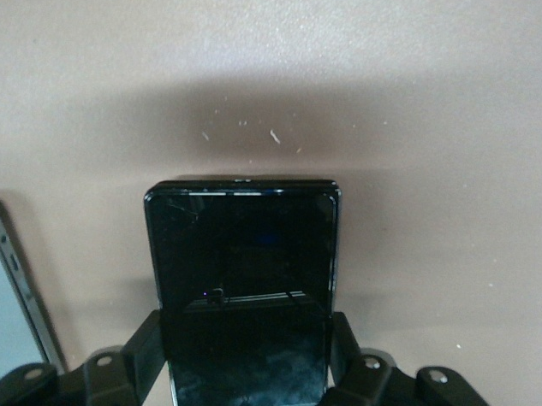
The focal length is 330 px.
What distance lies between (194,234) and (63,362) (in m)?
0.129

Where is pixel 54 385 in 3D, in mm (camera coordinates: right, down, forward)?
(-68, 58, 104)

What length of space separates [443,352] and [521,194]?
85 mm

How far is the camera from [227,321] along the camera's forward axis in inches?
5.35

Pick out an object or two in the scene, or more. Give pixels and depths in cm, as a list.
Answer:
- phone [244, 255]: 12.7 cm

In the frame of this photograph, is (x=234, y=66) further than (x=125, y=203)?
No

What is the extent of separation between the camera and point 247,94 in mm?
127

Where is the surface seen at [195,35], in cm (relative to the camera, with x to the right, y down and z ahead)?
(-2.8, -6.2, 12.1)

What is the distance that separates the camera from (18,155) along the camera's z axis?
14.1cm

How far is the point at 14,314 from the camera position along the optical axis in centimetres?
16.2

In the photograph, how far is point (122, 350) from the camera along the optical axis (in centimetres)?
11.9

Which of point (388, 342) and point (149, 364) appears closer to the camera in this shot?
point (149, 364)

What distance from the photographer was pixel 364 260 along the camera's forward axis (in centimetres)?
14.8

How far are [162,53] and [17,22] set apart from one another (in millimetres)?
55

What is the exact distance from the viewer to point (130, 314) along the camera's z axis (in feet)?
0.547

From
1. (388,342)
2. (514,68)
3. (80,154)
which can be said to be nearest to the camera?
(514,68)

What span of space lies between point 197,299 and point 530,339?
6.26 inches

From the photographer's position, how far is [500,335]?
0.517 feet
